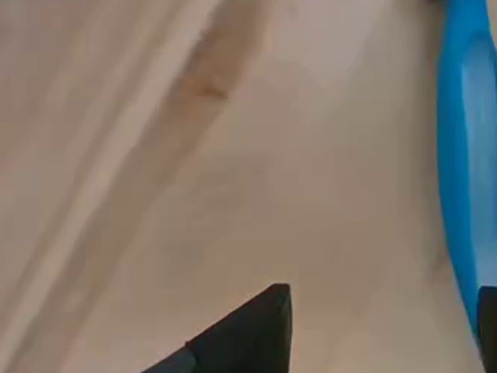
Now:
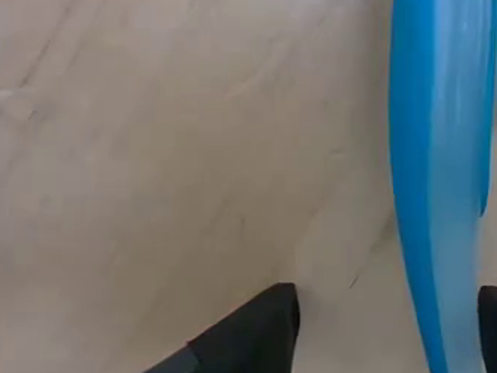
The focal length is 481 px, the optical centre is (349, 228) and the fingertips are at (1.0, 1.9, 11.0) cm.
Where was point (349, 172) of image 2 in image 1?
[408, 223]
